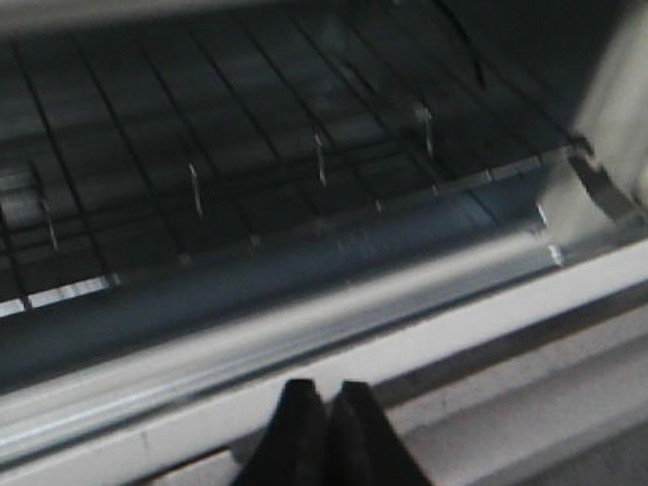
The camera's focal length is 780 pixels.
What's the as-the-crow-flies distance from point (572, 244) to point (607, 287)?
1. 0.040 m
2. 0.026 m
2.
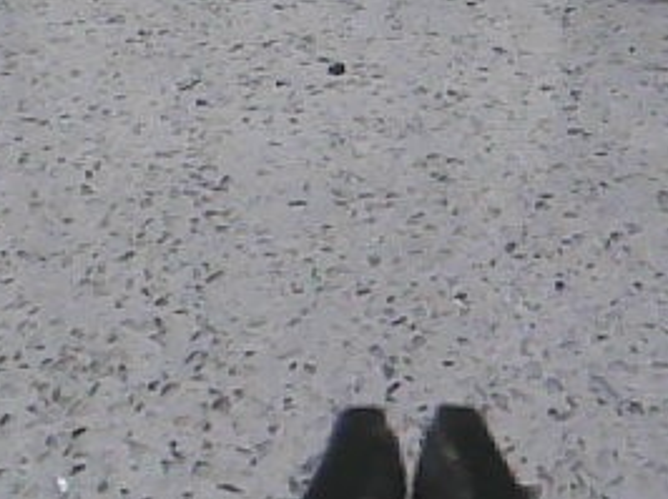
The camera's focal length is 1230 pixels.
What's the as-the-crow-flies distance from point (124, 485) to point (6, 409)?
0.024 m
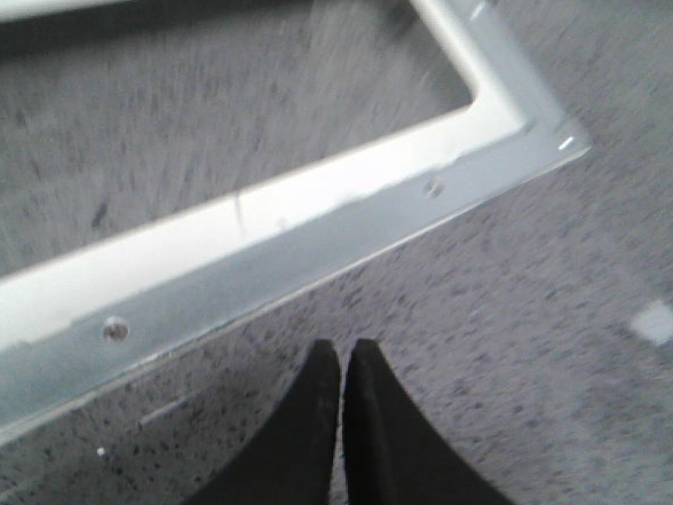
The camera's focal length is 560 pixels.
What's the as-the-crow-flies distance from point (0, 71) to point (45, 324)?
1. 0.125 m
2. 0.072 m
1.
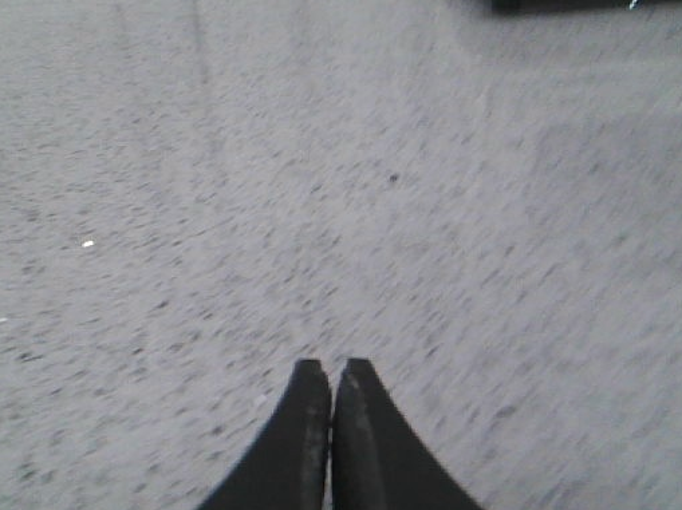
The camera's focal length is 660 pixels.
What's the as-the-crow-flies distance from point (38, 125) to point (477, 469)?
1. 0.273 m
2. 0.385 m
1.
